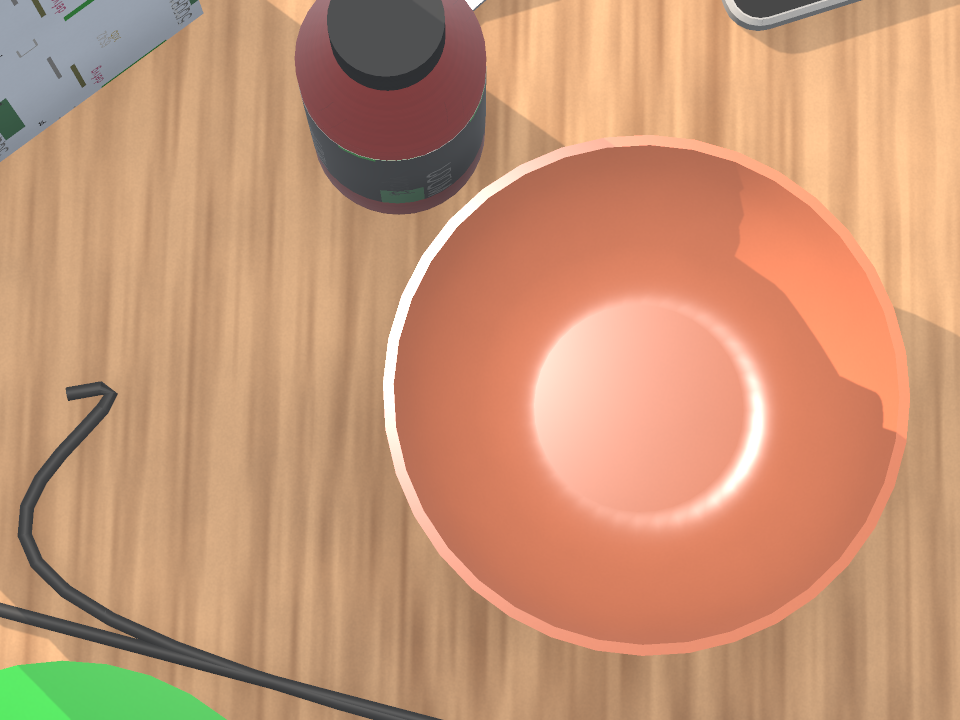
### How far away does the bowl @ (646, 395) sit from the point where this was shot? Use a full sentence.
From the viewpoint of this photo, the bowl @ (646, 395) is 70.2 centimeters away.

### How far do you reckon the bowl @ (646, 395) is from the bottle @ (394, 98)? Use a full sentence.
Measured in 3D, the distance from the bowl @ (646, 395) to the bottle @ (394, 98) is 13.0 centimeters.

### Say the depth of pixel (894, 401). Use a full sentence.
In this image, the depth of pixel (894, 401) is roughly 67.1 centimeters.

